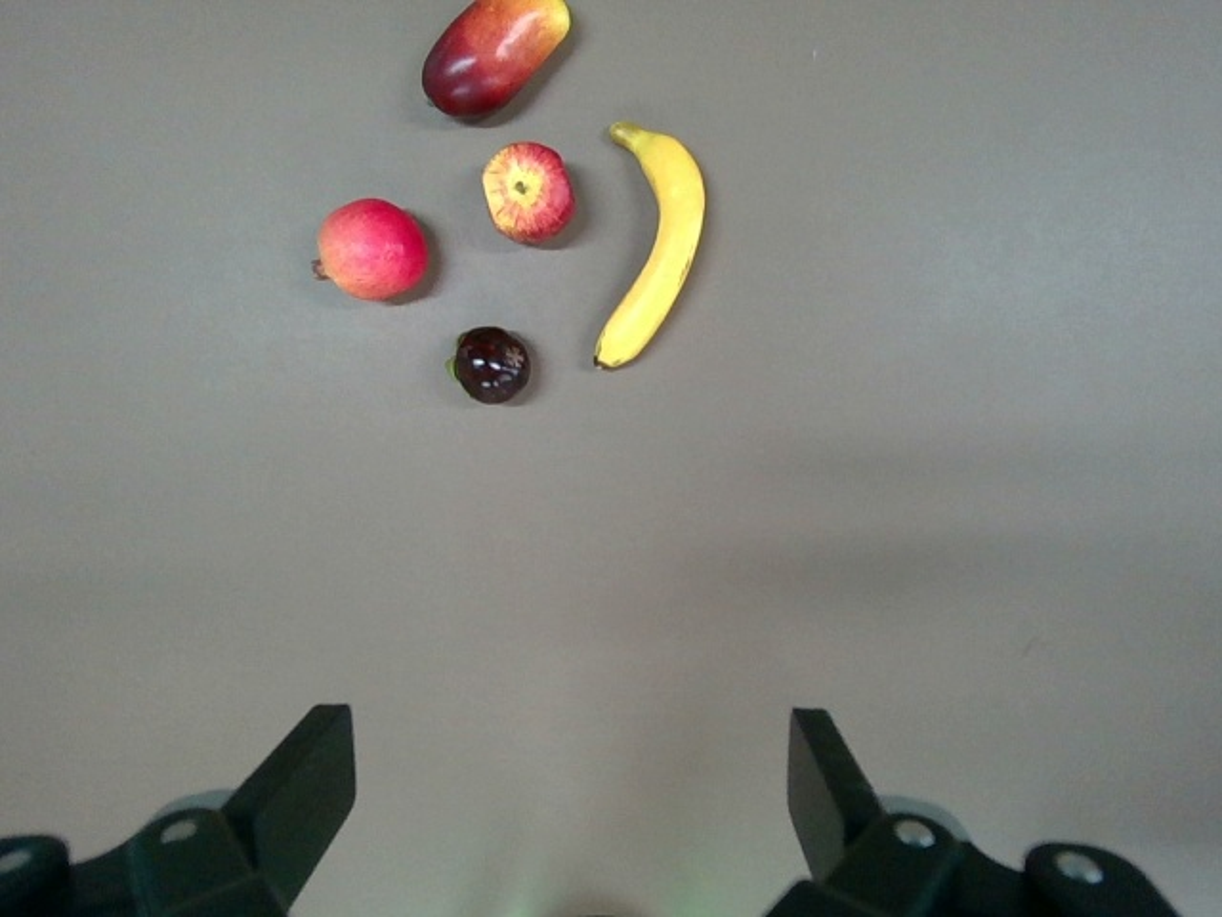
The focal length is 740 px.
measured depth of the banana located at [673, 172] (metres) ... 0.561
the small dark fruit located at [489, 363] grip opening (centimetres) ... 6.2
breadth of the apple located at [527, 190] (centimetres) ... 6.3
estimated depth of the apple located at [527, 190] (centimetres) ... 53.8
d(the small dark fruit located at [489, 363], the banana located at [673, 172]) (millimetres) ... 201
